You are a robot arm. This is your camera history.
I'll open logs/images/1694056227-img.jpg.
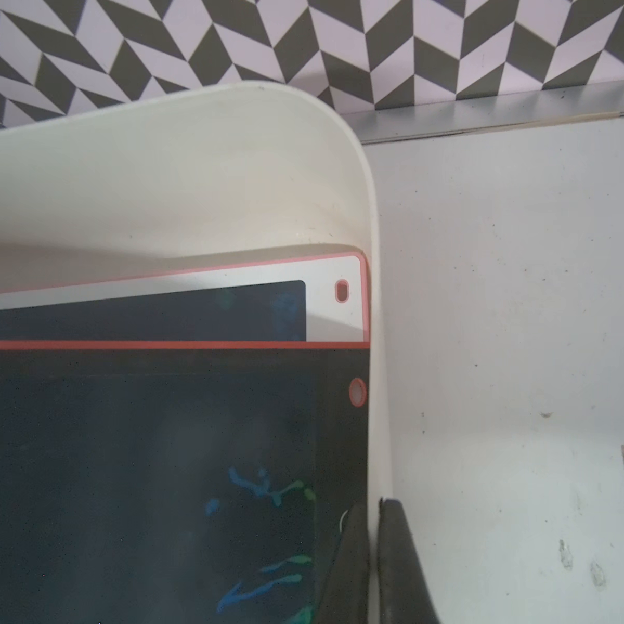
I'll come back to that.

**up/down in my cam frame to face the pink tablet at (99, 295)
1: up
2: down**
1

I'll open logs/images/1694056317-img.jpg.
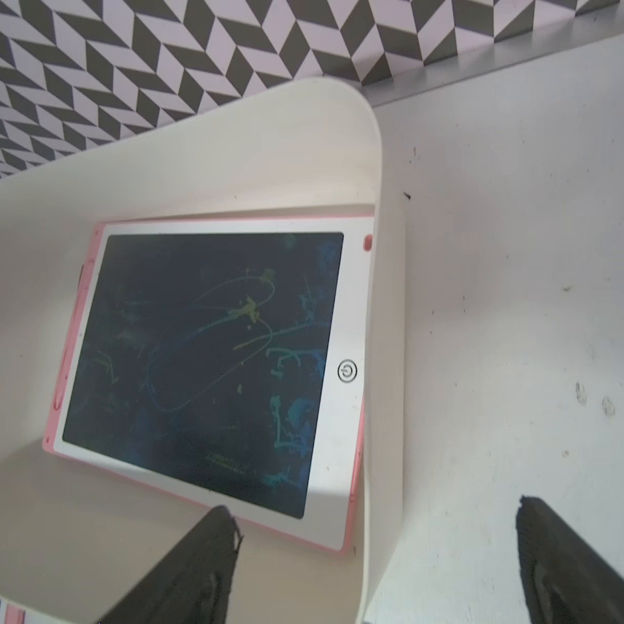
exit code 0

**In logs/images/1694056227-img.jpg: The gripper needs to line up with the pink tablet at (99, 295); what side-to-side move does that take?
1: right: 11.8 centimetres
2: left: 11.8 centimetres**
2

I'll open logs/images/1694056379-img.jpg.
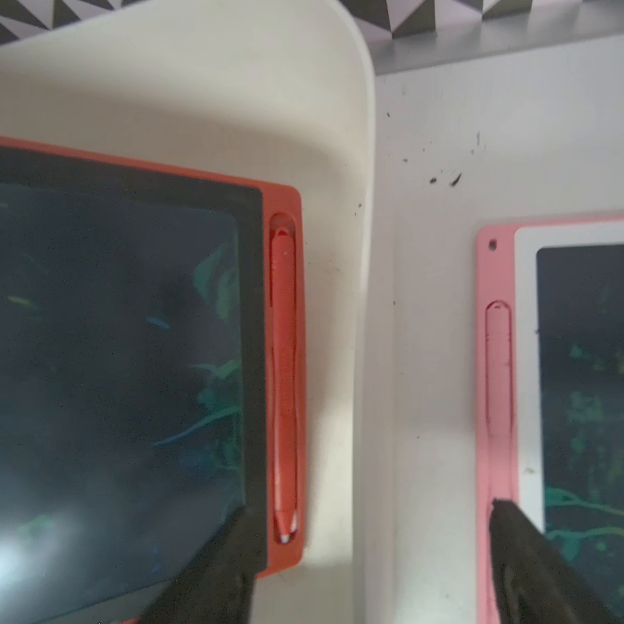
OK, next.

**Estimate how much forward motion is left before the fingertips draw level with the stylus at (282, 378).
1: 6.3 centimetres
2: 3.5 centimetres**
1

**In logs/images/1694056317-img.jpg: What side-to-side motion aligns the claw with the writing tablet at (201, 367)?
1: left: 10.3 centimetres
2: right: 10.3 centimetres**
1

